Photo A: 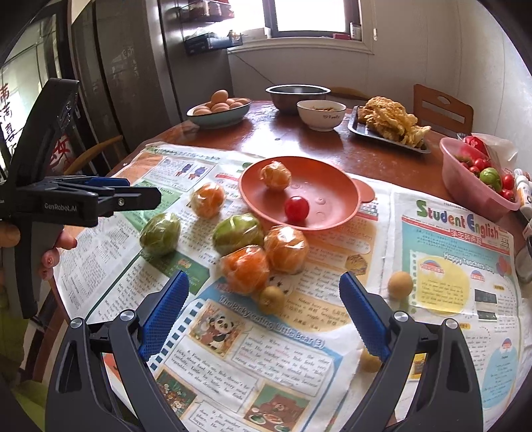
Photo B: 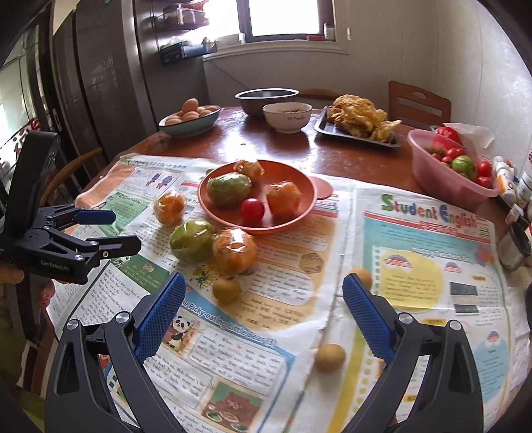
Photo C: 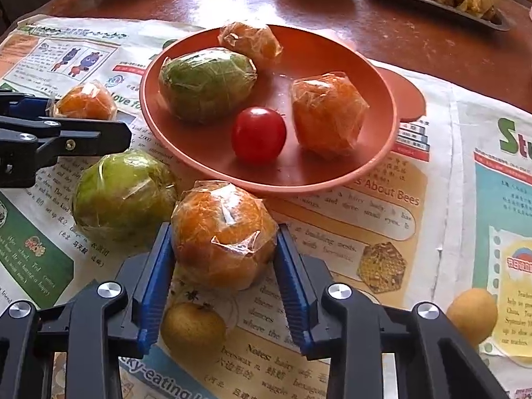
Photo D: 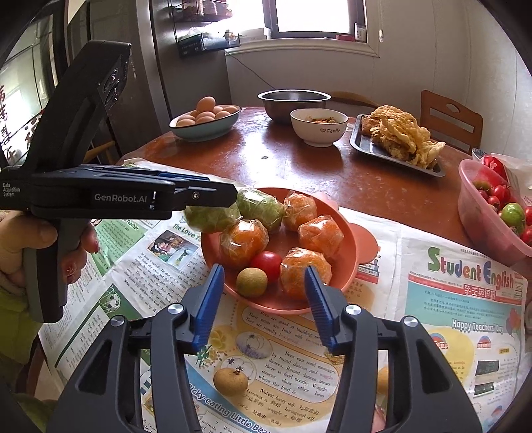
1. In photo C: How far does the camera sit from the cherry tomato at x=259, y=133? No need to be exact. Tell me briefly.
Approximately 15 centimetres.
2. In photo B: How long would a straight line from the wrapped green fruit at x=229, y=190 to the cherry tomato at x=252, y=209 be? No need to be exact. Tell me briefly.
About 4 centimetres.
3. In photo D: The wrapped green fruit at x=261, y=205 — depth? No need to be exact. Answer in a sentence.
I'd estimate 20 centimetres.
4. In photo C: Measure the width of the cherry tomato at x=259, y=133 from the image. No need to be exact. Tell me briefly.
About 3 centimetres.
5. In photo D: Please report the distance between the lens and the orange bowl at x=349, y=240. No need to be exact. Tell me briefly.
Maybe 18 centimetres.
